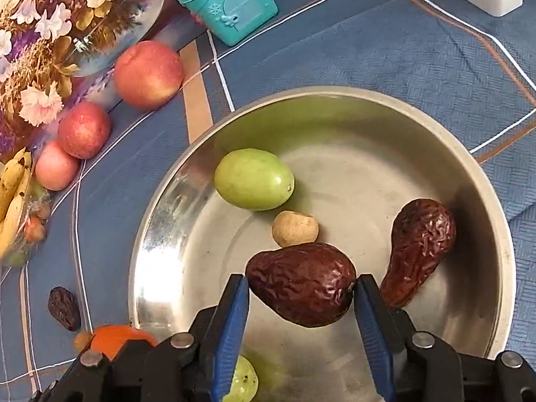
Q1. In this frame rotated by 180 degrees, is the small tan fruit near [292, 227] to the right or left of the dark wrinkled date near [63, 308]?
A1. left

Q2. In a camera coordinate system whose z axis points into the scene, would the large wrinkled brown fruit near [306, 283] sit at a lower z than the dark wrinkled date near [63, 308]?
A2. yes

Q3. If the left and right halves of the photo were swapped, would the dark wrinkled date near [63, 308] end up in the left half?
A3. no

